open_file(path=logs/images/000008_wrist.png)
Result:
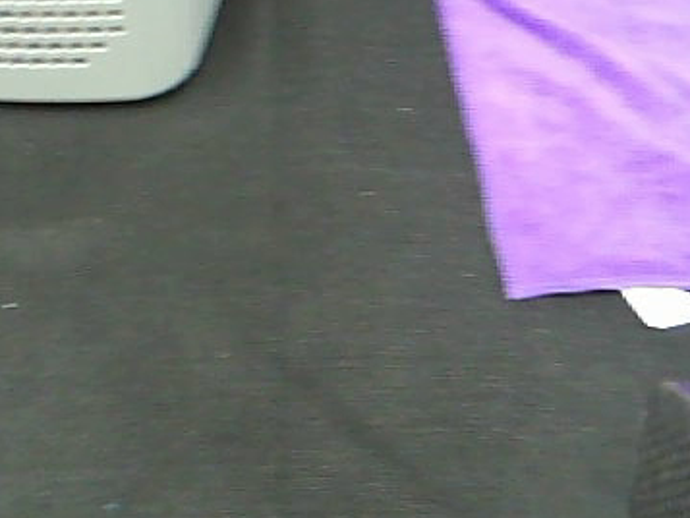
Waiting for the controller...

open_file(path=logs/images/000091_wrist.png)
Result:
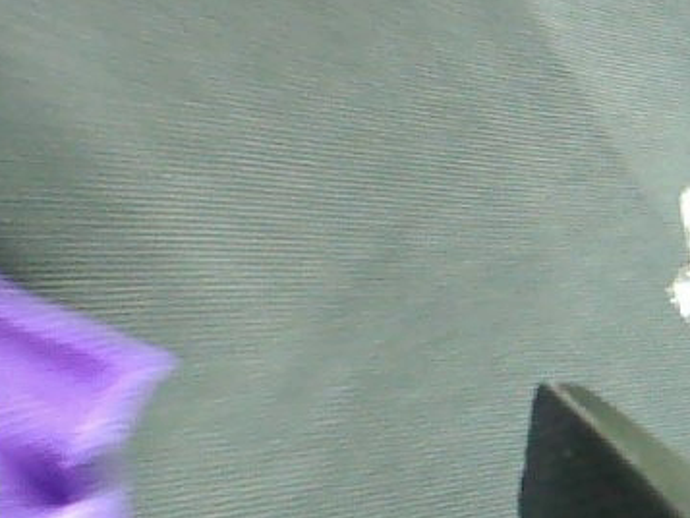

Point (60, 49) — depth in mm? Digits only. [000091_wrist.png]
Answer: 272
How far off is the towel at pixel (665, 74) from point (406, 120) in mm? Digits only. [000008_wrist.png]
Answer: 148
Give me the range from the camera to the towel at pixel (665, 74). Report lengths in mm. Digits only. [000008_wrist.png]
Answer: 538
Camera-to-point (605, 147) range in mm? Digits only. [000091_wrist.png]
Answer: 375
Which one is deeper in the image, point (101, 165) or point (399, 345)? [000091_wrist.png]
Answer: point (399, 345)
